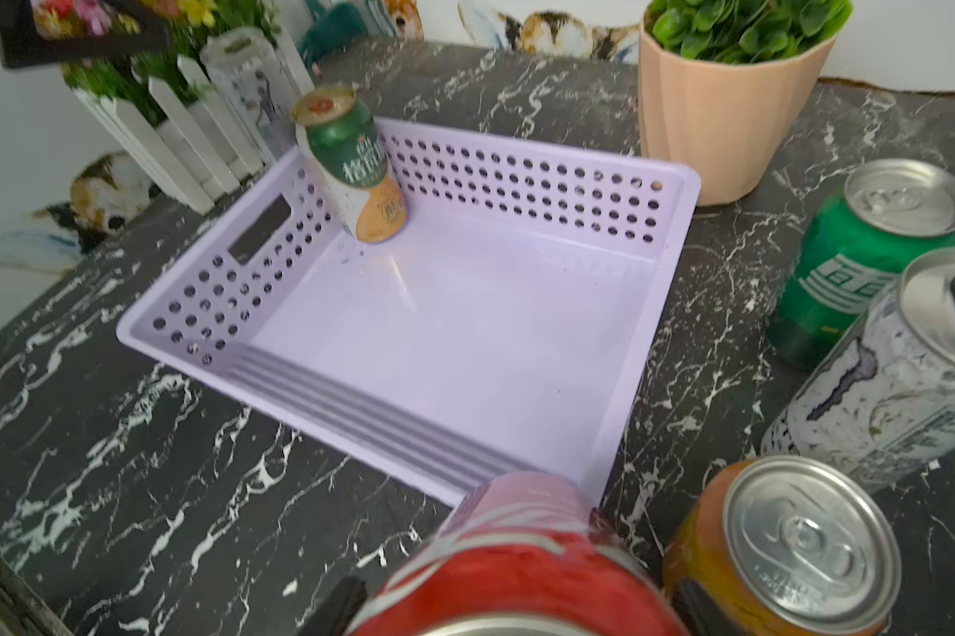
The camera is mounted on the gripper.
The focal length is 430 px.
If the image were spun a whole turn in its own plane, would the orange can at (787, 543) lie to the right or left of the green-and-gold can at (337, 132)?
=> right
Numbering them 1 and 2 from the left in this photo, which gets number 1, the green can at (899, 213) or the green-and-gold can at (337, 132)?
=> the green-and-gold can
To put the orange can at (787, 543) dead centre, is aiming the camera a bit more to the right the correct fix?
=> yes
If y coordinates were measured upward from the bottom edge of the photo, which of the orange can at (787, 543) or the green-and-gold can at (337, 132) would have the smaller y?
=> the orange can
